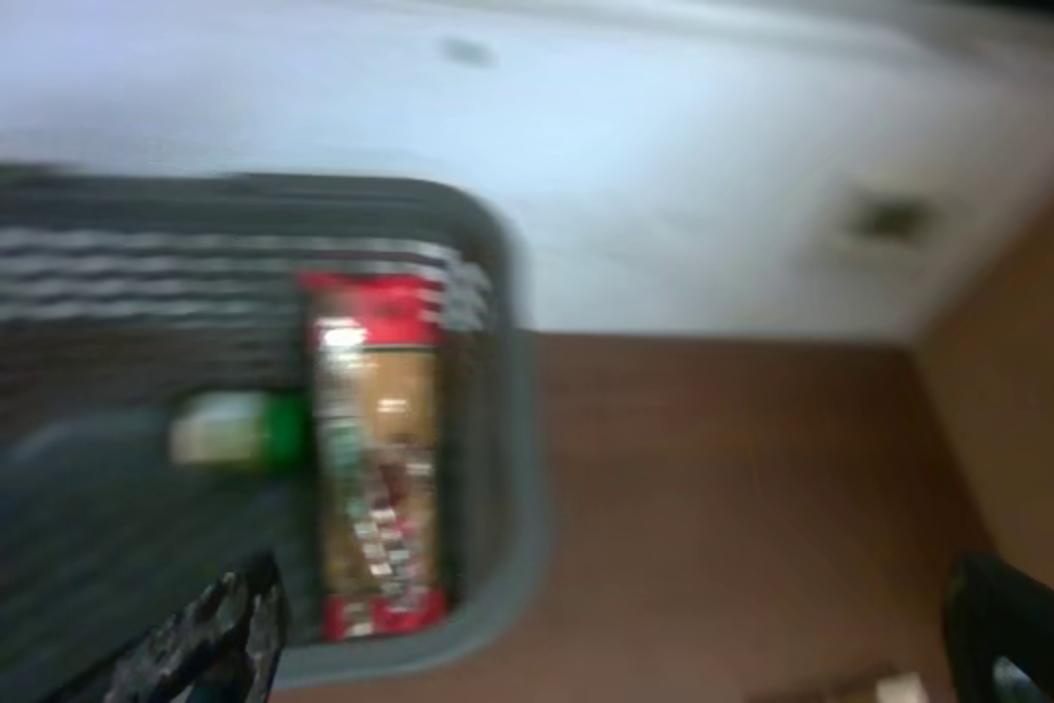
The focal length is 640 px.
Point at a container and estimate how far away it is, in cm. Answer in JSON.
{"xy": [153, 264], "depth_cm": 42.5}
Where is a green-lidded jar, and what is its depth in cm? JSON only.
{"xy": [241, 428], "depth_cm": 50.9}
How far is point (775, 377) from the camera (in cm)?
76.6
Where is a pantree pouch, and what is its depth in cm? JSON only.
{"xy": [375, 325], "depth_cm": 45.7}
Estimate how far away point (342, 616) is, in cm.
47.9
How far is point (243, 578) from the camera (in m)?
0.083
